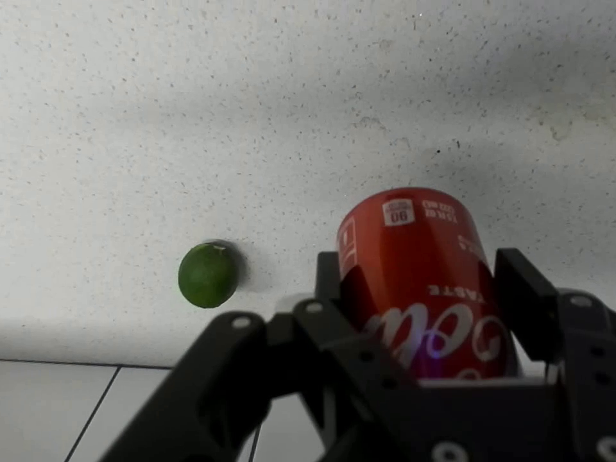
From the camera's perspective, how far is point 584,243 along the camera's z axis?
41.3 centimetres

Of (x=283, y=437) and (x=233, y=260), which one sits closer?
(x=233, y=260)

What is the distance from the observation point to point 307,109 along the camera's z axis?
376mm

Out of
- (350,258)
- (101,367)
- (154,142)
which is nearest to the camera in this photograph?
(350,258)

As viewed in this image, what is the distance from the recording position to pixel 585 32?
0.310 meters

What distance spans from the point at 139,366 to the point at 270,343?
56.7cm

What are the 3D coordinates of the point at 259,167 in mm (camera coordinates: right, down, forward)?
(-42, -56, 416)

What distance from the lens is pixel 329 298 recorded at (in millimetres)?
136

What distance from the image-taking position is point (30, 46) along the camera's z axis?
0.380 m

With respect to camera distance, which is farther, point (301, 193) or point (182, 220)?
point (182, 220)

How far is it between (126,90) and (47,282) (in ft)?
0.910

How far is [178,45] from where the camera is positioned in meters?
0.361

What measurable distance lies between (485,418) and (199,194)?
1.278ft

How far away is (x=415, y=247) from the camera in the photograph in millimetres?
149

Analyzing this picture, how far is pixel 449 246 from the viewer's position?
0.492ft

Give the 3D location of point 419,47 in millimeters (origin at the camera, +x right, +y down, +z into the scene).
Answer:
(81, -133, 333)

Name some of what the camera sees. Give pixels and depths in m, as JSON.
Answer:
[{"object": "red can", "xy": [419, 238], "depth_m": 0.151}]

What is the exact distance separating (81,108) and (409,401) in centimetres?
40.9
